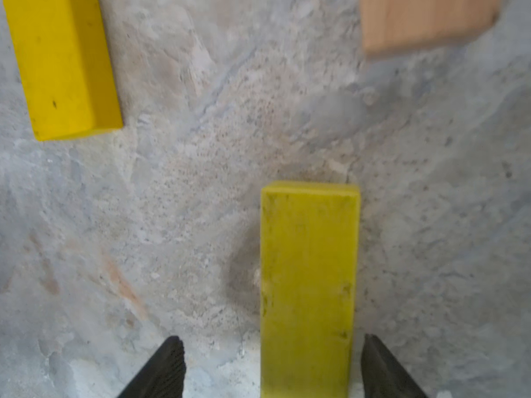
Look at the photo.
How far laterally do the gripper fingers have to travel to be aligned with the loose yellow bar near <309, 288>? Compared with the fingertips, the loose yellow bar near <309, 288> sits off to the side by 12 mm right.
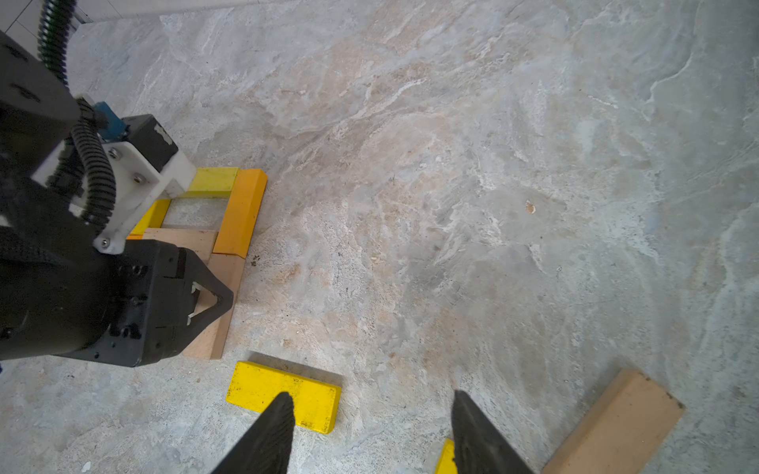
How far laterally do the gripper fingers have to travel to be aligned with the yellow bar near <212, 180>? Compared with the fingertips, the yellow bar near <212, 180> sits off to the side by 178 mm left.
